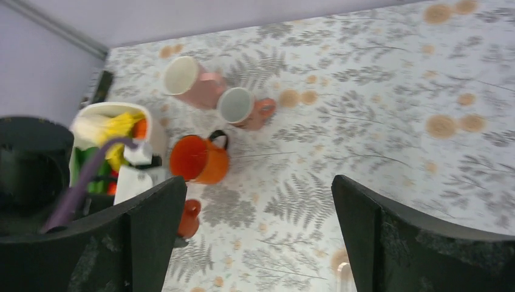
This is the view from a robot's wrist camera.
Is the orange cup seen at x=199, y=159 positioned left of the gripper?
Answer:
Yes.
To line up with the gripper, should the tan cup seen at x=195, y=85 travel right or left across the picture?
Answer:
Right.
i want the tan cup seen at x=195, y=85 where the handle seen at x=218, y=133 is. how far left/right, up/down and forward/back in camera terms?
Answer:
Right 4.4 cm, down 9.0 cm and back 0.4 cm.
